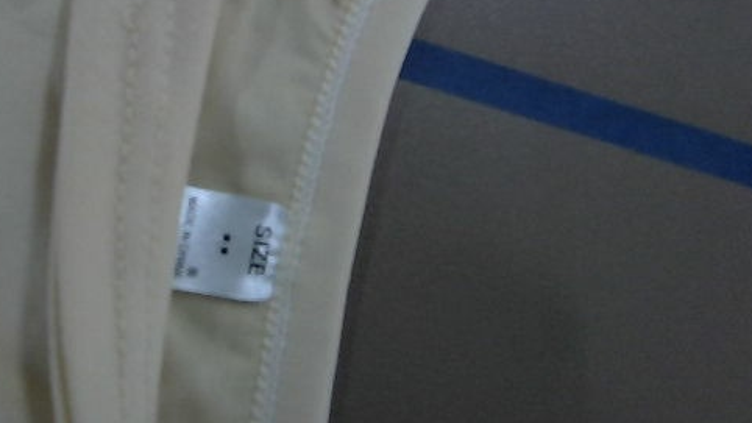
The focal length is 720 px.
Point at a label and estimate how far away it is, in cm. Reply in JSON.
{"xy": [230, 231], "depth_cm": 14.7}
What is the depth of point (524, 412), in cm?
15.2
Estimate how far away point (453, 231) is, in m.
0.155
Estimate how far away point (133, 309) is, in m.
0.140
